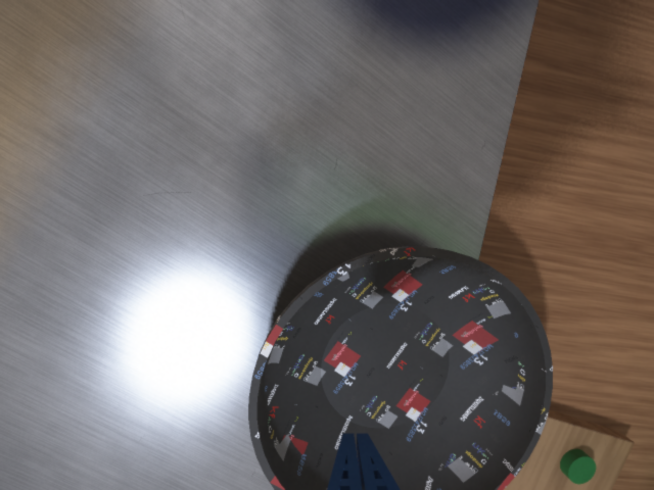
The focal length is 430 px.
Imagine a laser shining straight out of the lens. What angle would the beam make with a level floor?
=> 77 deg.
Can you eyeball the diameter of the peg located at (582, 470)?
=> 0.7 inches.
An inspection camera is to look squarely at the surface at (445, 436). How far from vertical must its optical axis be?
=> 33 deg.
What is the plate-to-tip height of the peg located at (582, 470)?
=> 0.3 inches.
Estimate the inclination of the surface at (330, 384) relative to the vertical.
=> 90 deg.
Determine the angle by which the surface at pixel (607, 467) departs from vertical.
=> 90 deg.
